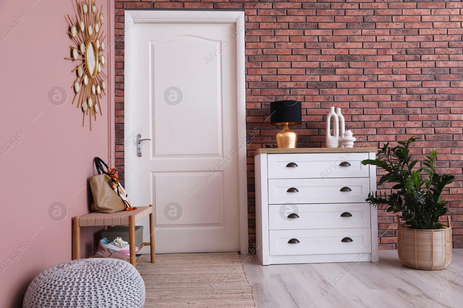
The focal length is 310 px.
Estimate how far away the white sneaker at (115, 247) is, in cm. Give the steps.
Edges: (97, 246), (129, 245)
True size parallel to the image plane ≈ 20.9 cm
Size in the image = √((129 - 97)² + (246 - 245)²) = 32 px
Depth = focal length · true size / size in the image = 310 · 20.9 / 32 = 202.5 cm
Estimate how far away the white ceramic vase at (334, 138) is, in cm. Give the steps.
Edges: (332, 106), (332, 147)
True size parallel to the image plane ≈ 35.1 cm
Size in the image = 147 - 106 = 41 px
Depth = focal length · true size / size in the image = 310 · 35.1 / 41 = 265.4 cm
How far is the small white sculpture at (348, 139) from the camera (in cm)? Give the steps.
Edges: (347, 129), (347, 147)
True size parallel to the image plane ≈ 14.7 cm
Size in the image = 147 - 129 = 18 px
Depth = focal length · true size / size in the image = 310 · 14.7 / 18 = 253.2 cm
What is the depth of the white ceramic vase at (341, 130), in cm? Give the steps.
Edges: (339, 107), (342, 147)
True size parallel to the image plane ≈ 33.9 cm
Size in the image = √((342 - 339)² + (147 - 107)²) = 40 px
Depth = focal length · true size / size in the image = 310 · 33.9 / 40 = 262.7 cm
